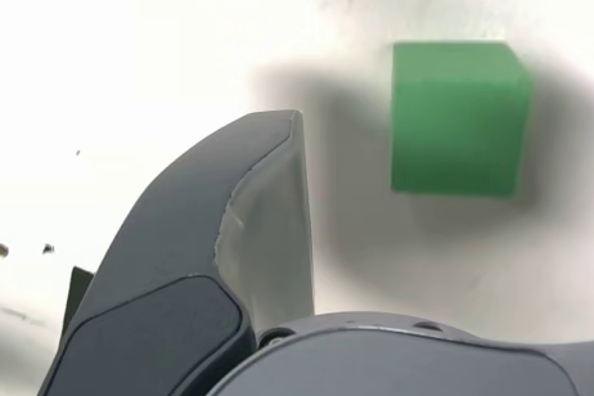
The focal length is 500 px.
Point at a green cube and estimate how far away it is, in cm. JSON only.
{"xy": [457, 120], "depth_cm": 15.3}
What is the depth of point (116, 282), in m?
0.07
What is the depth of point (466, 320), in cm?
24.1
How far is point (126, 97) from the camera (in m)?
0.21
